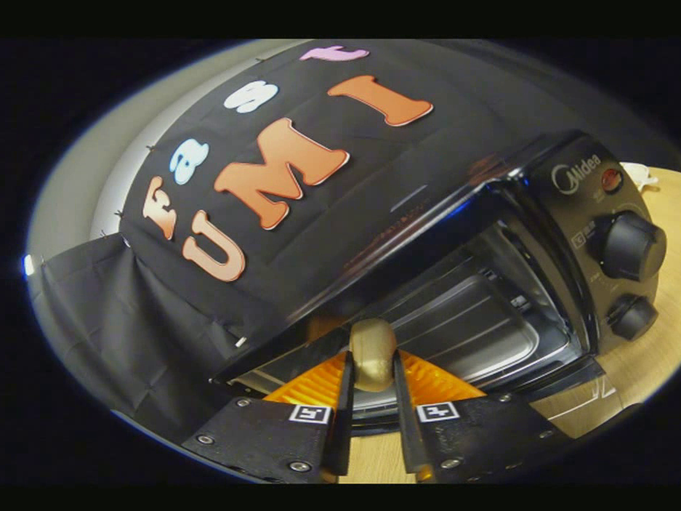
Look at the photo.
> Could a parallel gripper set to 4 cm close around the food at (373, 353)?
a) No b) Yes
b
> Range to the food at (373, 353)?
a) 13.3 cm b) 7.7 cm
a
